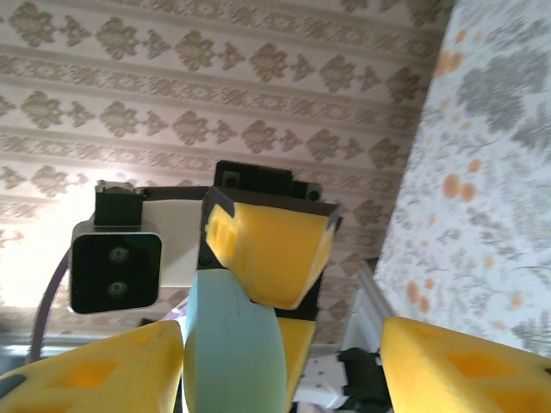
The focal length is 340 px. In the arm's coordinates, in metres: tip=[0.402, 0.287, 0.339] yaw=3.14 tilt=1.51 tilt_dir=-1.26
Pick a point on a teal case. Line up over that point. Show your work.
Teal case: at (234, 352)
Going straight down, the gripper lands at: (282, 334)
Error right in the picture ≈ 0.002 m
Error up in the picture ≈ -0.007 m
Picture right, in the arm's axes = (cos(yaw), sin(yaw)) = (cos(3.14), sin(3.14)) = (-1.000, 0.002)
Picture up, in the arm's axes = (-sin(yaw), cos(yaw)) = (-0.002, -1.000)
Move = error right × picture right + error up × picture up = 0.002 × (-1.000, 0.002) + (-0.007) × (-0.002, -1.000) = (-0.002, 0.007) m
Goal = tip + move = (0.402, 0.287) + (-0.002, 0.007) = (0.400, 0.294) m
Length of the move = √((-0.002)² + 0.007²) = 0.007 m
Already lined up (within 0.02 m)? 0.007 < 0.02, so yes
